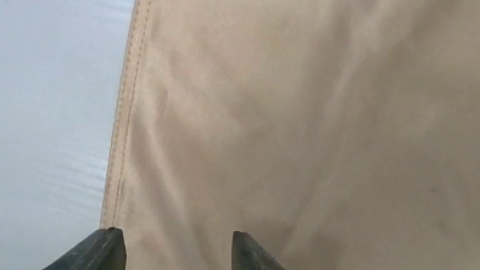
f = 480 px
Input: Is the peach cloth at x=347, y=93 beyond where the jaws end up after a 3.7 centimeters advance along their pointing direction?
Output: yes
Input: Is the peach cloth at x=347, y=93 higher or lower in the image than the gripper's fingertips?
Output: In the image, the peach cloth at x=347, y=93 appears higher than the gripper's fingertips.
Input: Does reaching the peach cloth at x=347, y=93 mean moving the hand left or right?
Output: Compared with the jaws, the peach cloth at x=347, y=93 is off to the right.
